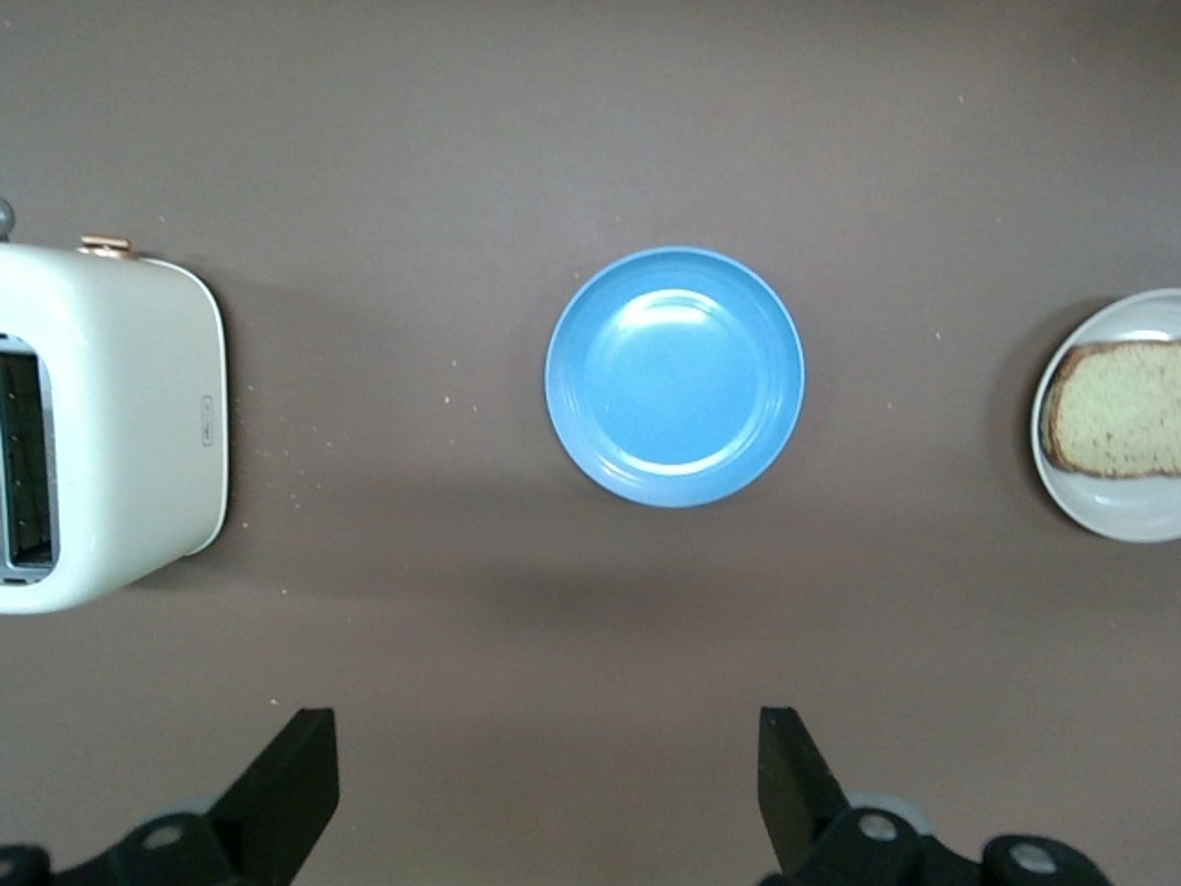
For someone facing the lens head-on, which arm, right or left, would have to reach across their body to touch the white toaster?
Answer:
left
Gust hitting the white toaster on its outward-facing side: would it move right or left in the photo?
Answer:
right
